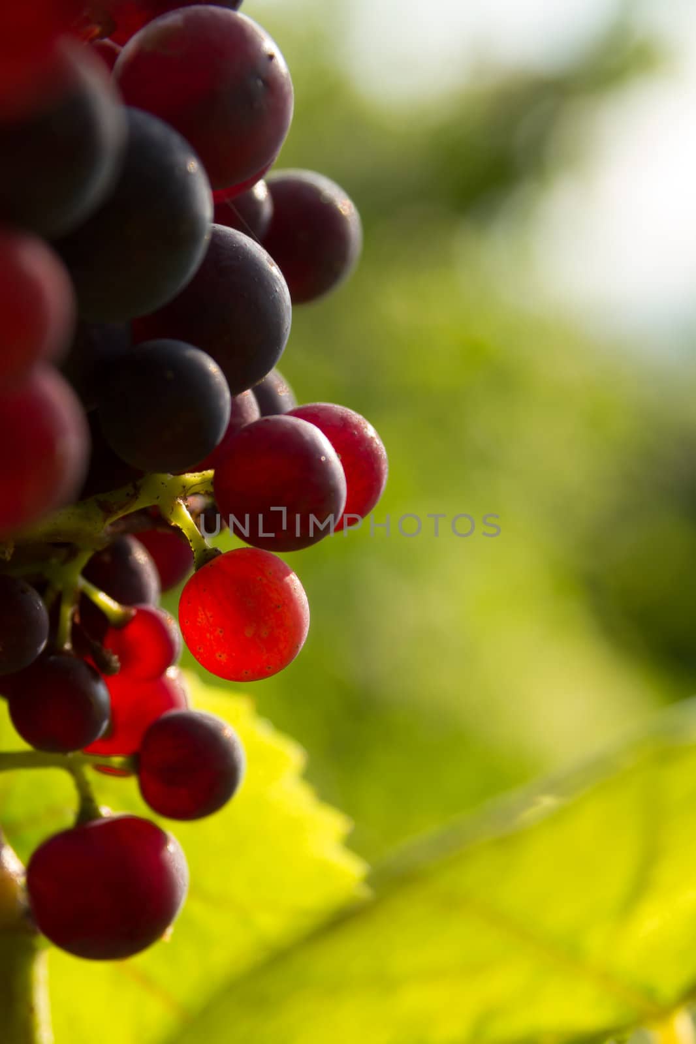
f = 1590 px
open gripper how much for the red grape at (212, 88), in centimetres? approx. 1.5 centimetres
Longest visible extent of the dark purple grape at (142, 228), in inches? approx. 0.6 inches
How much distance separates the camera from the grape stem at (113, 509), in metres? approx. 0.142 metres
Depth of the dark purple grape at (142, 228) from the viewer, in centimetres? approx. 12.1 centimetres
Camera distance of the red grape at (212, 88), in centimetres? approx. 13.3 centimetres
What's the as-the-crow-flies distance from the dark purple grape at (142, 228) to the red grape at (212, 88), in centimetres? approx. 1.9 centimetres
